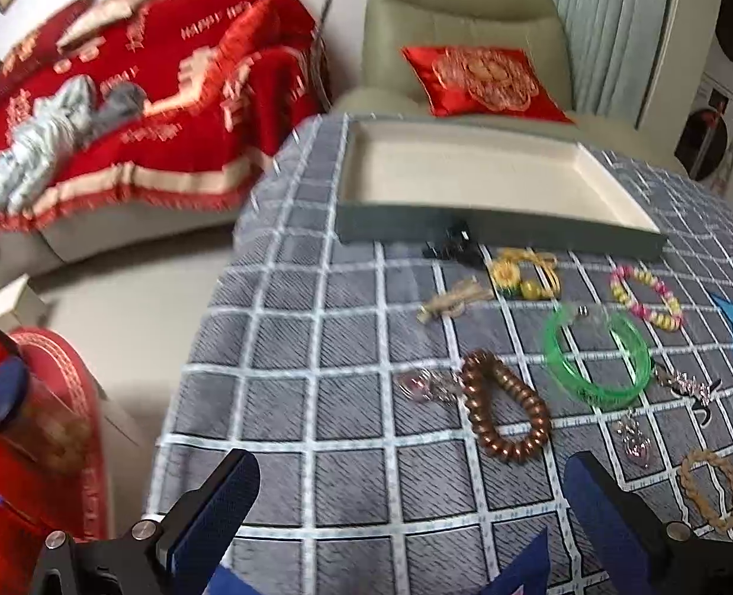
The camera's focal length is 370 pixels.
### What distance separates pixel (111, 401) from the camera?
47.4 cm

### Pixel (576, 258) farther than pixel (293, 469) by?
10.7 cm

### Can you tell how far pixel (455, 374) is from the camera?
18.9 cm

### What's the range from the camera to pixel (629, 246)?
25.7 cm

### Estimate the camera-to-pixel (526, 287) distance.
22.5 cm

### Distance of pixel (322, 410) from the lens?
17.9 cm

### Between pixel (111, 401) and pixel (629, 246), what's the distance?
71.4 cm

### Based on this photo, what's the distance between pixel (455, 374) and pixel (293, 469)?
9.8 cm

